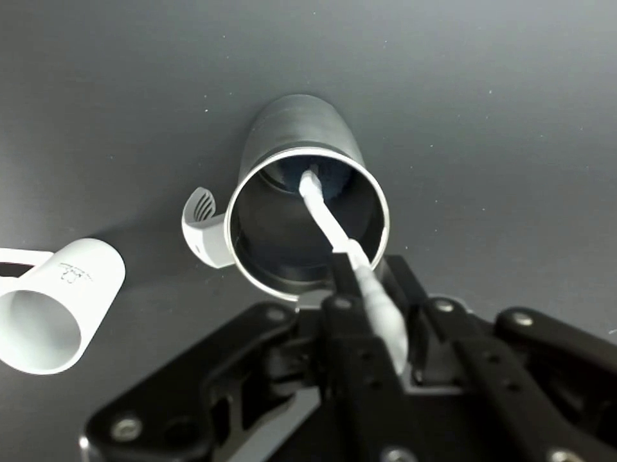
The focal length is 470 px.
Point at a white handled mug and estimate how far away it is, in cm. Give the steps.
Location: (44, 308)
Endpoints: (45, 259), (68, 367)
Size in pixels = sqrt((68 - 45)**2 + (367 - 259)**2) = 110 px
Actual size ~ 9.7 cm
Distance from the camera = focal length * actual size / size in pixels = 470 * 9.7 / 110 = 41.4 cm
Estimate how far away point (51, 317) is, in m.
0.451
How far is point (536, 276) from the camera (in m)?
0.504
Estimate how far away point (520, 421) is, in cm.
7.7
